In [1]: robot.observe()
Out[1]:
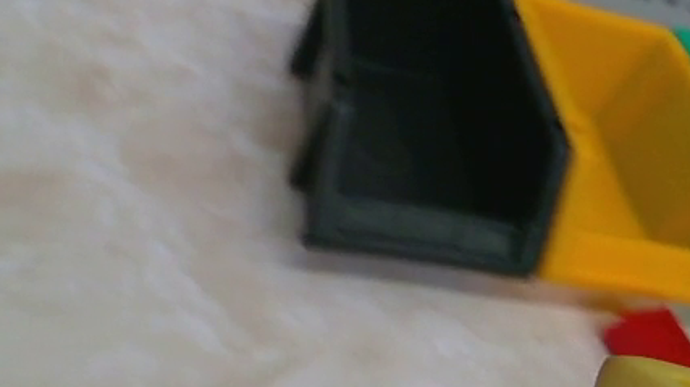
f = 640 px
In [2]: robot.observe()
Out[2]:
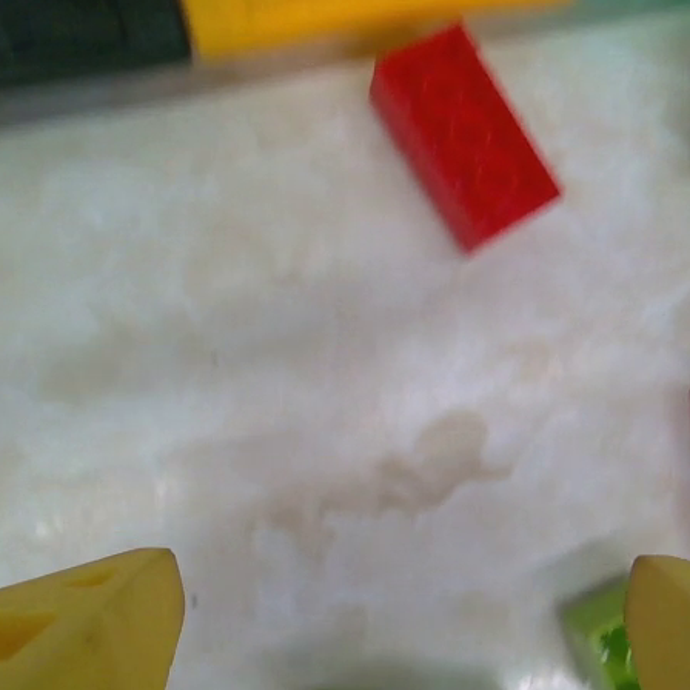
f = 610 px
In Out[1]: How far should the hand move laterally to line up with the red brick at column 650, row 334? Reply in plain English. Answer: Maybe 187 mm right.
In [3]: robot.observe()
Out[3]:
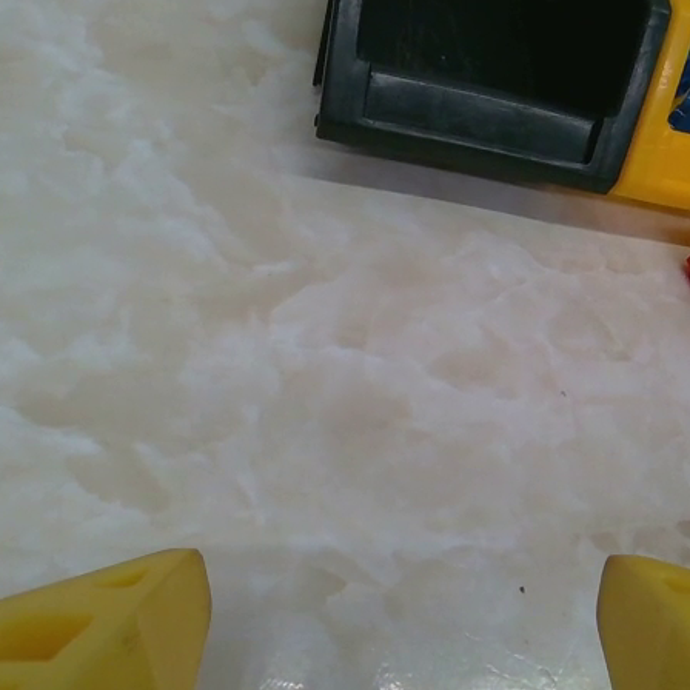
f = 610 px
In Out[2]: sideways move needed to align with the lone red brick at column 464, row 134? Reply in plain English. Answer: Should be 18 mm right.
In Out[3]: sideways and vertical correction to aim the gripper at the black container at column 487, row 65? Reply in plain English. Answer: Shift 41 mm right and 73 mm up.
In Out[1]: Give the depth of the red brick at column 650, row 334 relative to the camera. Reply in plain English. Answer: It's roughly 313 mm from the lens.
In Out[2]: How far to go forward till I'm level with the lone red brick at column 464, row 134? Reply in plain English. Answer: It's 128 mm.
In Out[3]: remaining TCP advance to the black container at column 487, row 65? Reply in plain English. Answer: The black container at column 487, row 65 is 262 mm ahead.
